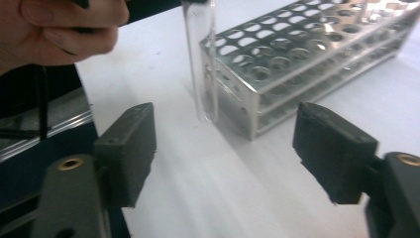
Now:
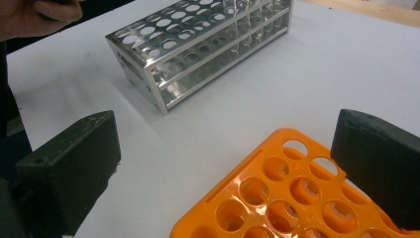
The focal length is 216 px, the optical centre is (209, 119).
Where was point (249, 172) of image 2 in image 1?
out of view
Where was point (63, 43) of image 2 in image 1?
[131, 37]
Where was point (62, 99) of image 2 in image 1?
[133, 101]
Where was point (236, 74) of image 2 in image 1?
[334, 102]
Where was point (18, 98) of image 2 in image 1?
[89, 94]
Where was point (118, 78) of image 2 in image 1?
[192, 86]
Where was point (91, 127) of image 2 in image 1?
on the gripper
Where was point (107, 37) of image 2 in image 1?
[200, 43]
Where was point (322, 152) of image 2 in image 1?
out of view
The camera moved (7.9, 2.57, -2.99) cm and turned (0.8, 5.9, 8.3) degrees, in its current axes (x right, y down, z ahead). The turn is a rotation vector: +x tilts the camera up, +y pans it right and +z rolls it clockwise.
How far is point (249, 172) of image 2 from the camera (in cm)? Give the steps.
Match in image 1: out of view, so can't triangulate
Depth: about 14.9 cm
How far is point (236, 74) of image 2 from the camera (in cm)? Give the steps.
Match in image 1: (334, 102)
Lens distortion: small
Without the rotation = (334, 102) rotated by (-0.8, -5.9, -8.3) degrees = (303, 90)
Disparity in x = 303 - 236 = 67 px
Pixels from centre = 303 - 209 = 94 px
Depth = (focal length * move right - pixels from centre * move ahead) / disparity = (216 * 7.9 - 94 * (-2.99)) / 67 = (1706.4 - (-281.06)) / 67 = 1987.46 / 67 = 29.7 cm
